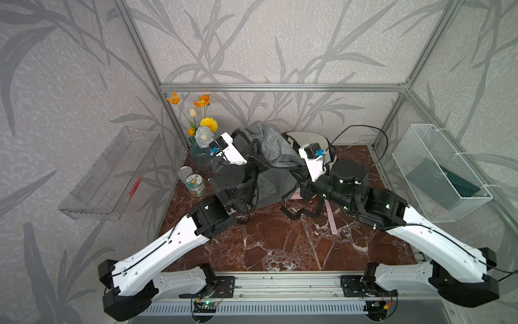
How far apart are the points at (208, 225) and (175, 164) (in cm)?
87.2
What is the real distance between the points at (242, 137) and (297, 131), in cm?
68.3
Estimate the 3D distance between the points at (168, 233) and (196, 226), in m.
0.061
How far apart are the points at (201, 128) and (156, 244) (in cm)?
50.9
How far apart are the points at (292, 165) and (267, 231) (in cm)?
46.2
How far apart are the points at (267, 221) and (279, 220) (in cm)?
5.6
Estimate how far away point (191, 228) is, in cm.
41.6
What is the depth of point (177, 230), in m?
0.420
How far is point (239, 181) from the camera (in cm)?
38.3
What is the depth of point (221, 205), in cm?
41.1
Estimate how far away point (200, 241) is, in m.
0.425
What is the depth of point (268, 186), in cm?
73.3
